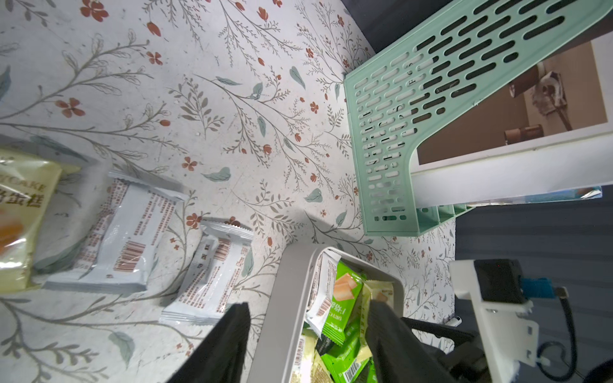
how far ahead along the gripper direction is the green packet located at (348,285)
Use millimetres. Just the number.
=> 125
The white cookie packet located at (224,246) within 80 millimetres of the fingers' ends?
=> no
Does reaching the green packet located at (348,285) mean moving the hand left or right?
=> right
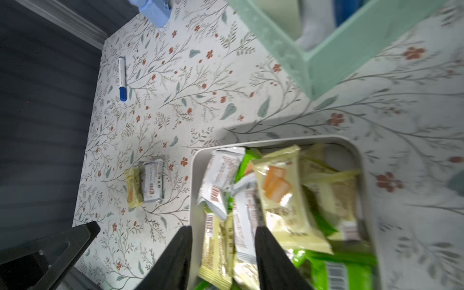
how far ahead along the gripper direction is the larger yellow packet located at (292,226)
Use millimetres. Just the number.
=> 35
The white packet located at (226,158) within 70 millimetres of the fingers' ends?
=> no
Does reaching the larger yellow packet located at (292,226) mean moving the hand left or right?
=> right
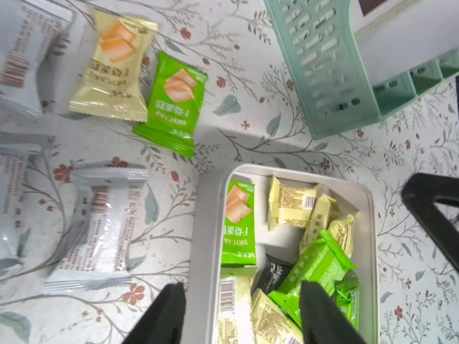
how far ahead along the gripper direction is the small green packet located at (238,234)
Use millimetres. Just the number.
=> 101
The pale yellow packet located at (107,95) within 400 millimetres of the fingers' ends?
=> yes
